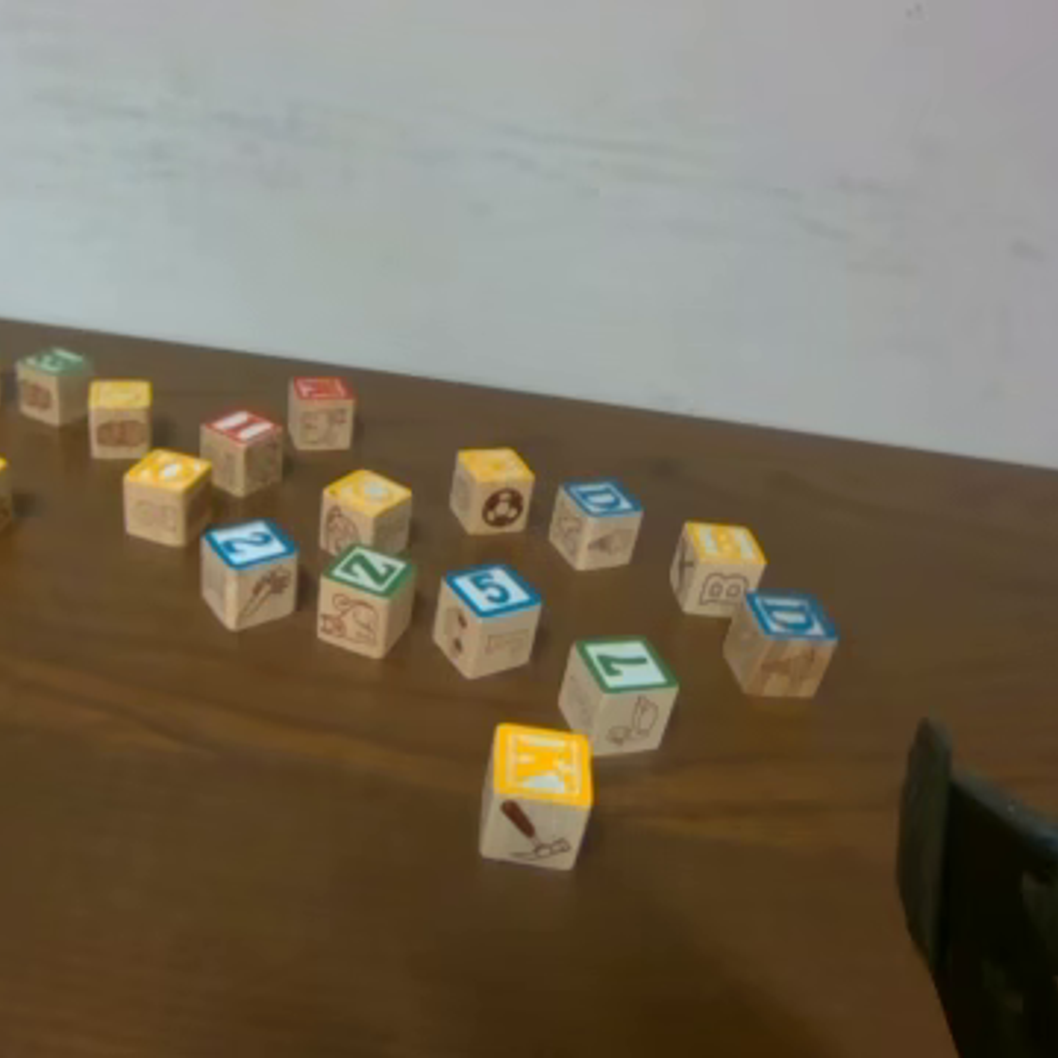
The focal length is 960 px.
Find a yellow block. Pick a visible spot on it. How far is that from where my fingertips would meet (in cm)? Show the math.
Where the fingertips would meet: pixel (400, 875), depth ~ 9.5 cm
Yellow block: pixel (545, 774), depth ~ 28.9 cm
Forward = object depth - fingertip depth = 28.9 - 9.5 = 19.4 cm
Right of the fingertips ~ 4.4 cm
Down from the fingertips ~ 4.1 cm
Total distance = sqrt(forward**2 + right**2 + down**2) = sqrt(19.4**2 + 4.4**2 + 4.1**2) = 20.3 cm
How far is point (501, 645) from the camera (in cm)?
36.7
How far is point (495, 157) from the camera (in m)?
0.550
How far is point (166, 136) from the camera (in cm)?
56.4
